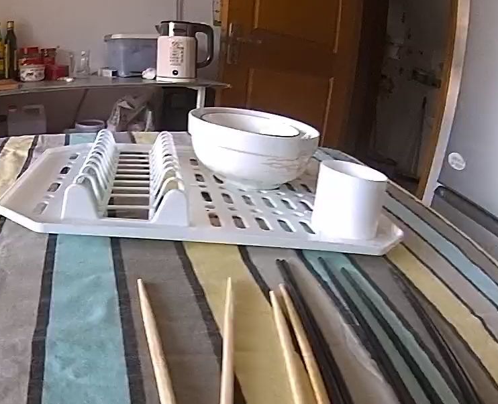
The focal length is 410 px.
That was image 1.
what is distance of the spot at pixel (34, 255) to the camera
around 28.4 cm

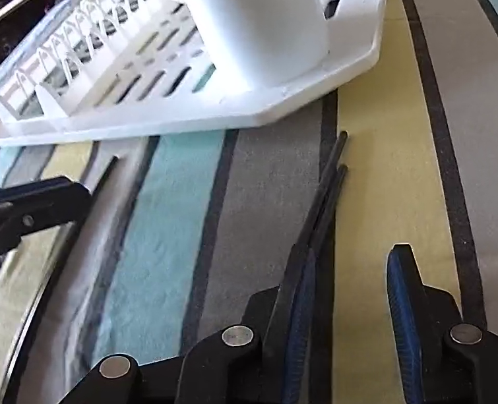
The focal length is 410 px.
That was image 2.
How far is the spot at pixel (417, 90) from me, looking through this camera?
around 18.3 cm

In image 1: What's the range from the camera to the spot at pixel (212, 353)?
around 22.0 cm

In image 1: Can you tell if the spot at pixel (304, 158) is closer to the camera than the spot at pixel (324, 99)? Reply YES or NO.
YES

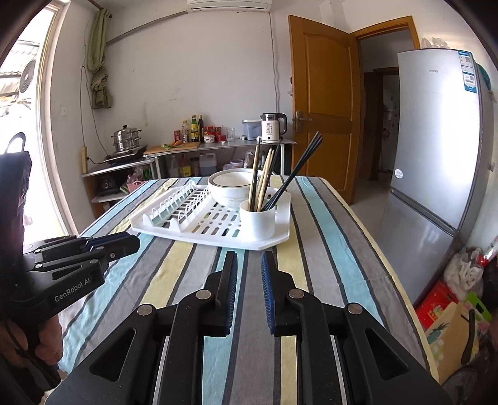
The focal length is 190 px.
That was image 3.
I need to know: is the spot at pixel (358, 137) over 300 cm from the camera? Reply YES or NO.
NO

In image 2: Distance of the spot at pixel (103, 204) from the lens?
around 21.8 cm

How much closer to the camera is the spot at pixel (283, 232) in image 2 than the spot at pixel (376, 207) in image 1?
22.4 cm

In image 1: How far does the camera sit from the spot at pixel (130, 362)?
around 20.1 cm

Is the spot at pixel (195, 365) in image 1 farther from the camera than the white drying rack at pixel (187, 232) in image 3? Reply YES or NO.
NO

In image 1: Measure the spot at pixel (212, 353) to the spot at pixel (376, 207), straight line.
around 23.5 cm

